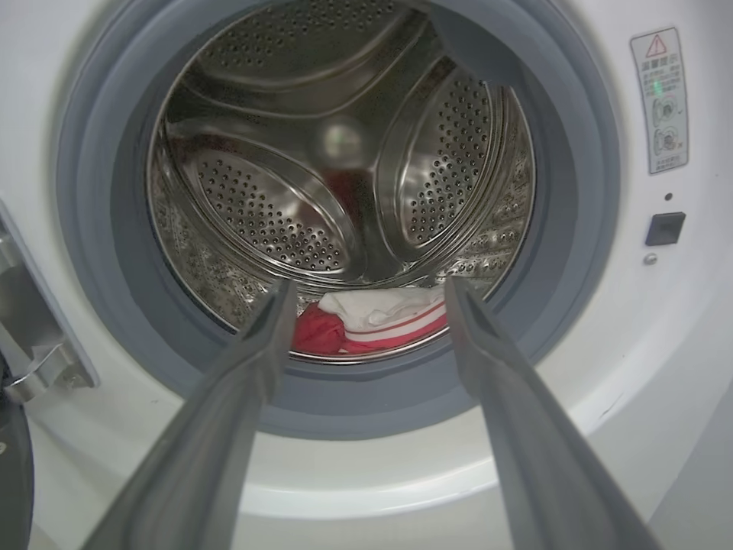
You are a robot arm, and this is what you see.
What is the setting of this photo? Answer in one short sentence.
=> It is the open front of a white front-loading washing machine.
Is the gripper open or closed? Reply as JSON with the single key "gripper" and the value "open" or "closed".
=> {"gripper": "open"}
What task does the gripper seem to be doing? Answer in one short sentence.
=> It seems to be reaching in to take out a red and white cloth item, or to have just put it in.
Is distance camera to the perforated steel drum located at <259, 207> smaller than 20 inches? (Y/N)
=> N
